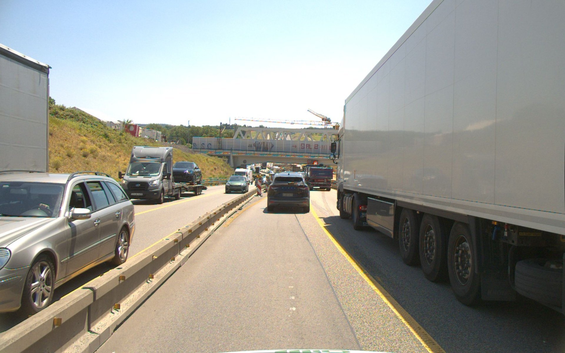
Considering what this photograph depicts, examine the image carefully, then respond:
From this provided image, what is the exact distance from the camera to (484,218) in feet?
16.6

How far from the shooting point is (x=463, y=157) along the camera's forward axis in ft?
18.7

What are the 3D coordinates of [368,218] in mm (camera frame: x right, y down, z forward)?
(2201, 1142, 12815)

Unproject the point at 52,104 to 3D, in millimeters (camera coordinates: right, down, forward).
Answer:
(-6145, -1720, 12466)

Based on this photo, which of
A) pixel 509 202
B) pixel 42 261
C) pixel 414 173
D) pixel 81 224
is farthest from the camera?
pixel 414 173

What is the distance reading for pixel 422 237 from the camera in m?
7.61

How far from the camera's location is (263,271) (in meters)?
7.60

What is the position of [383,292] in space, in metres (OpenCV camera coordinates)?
(1.29, 1.52, 6.40)

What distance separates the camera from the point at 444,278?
6522mm

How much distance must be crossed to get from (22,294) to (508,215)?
5049mm

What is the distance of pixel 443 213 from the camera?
21.5 ft

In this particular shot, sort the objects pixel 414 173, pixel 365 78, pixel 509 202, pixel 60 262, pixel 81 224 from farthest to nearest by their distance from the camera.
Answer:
pixel 365 78 → pixel 414 173 → pixel 81 224 → pixel 60 262 → pixel 509 202

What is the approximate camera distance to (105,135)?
55.0 metres

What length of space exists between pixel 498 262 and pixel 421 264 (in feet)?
8.91

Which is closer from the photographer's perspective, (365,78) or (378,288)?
(378,288)

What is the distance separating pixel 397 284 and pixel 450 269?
0.89 meters

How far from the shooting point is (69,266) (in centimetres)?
565

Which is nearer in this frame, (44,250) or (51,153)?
(44,250)

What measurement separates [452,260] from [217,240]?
620 centimetres

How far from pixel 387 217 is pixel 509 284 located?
519 centimetres

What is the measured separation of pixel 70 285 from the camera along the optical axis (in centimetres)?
574

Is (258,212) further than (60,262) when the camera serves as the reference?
Yes

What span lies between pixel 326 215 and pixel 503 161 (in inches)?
567
